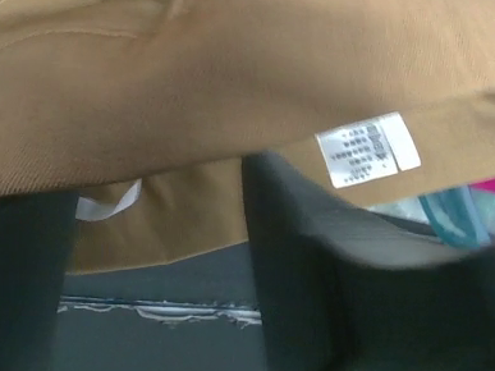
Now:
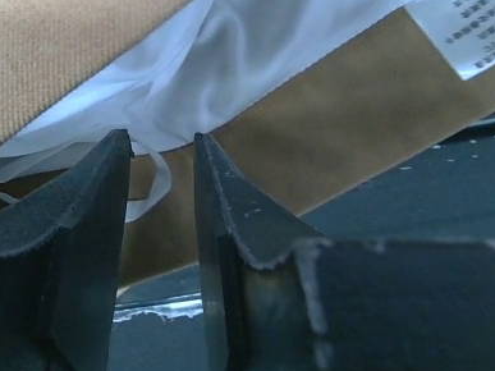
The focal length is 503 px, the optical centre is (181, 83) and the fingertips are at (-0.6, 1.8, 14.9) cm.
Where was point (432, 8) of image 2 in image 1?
[329, 131]
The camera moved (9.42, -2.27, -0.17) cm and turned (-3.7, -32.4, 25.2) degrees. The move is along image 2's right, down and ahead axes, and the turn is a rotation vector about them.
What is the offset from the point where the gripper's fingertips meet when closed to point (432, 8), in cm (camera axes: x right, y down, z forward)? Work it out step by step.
Same point in image 1: (329, 131)
Lens distortion: small
With the camera's turn undone = (329, 131) rotated by (3.7, 32.4, -25.2) degrees = (746, -68)
Disparity in x = 746 - 432 = 314 px
Pixels from centre = 746 - 181 = 565 px
Depth = (focal length × move right - pixels from centre × move ahead) / disparity = (503 × 9.42 - 565 × (-0.17)) / 314 = (4738.26 - (-96.05)) / 314 = 4834.31 / 314 = 15.4 cm
Right of the camera = (x - centre x) × depth / focal length = (432 - 181) × 15.4 / 503 = 7.7 cm
Down from the camera = (y - centre y) × depth / focal length = (8 - 83) × 15.4 / 503 = -2.3 cm
Offset = (right, down, depth) - fingertips = (7.7, -2.3, 15.4) - (-0.6, 1.8, 14.9) = (8.3, -4.1, 0.5) cm
Between the fingers? no
